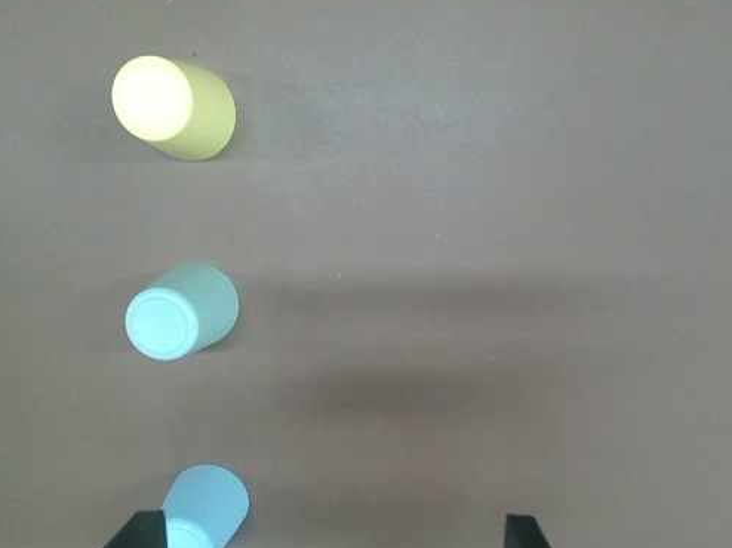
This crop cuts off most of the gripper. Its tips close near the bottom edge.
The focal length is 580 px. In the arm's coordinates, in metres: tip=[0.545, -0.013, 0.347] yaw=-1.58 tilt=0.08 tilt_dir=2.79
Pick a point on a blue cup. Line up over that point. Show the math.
Blue cup: pixel (187, 310)
Spot straight below the gripper: (374, 311)
Offset right in the picture ~ -0.136 m
Offset up in the picture ~ 0.018 m
Picture right, in the arm's axes = (cos(yaw), sin(yaw)) = (cos(-1.58), sin(-1.58)) = (-0.009, -1.000)
Picture up, in the arm's axes = (-sin(yaw), cos(yaw)) = (1.000, -0.009)
Move = offset right * picture right + offset up * picture up = -0.136 * (-0.009, -1.000) + 0.018 * (1.000, -0.009) = (0.019, 0.136) m
Target = tip + move = (0.545, -0.013) + (0.019, 0.136) = (0.564, 0.123) m
Distance to move = sqrt(0.019**2 + 0.136**2) = 0.137 m
Lined up before the move (within 0.02 m)? 0.137 >= 0.02, so no
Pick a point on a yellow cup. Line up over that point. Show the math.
Yellow cup: pixel (171, 102)
Spot straight below the gripper: (374, 311)
Offset right in the picture ~ -0.134 m
Offset up in the picture ~ 0.162 m
Picture right, in the arm's axes = (cos(yaw), sin(yaw)) = (cos(-1.58), sin(-1.58)) = (-0.009, -1.000)
Picture up, in the arm's axes = (-sin(yaw), cos(yaw)) = (1.000, -0.009)
Move = offset right * picture right + offset up * picture up = -0.134 * (-0.009, -1.000) + 0.162 * (1.000, -0.009) = (0.163, 0.133) m
Target = tip + move = (0.545, -0.013) + (0.163, 0.133) = (0.708, 0.120) m
Distance to move = sqrt(0.163**2 + 0.133**2) = 0.210 m
Lined up before the move (within 0.02 m)? 0.210 >= 0.02, so no
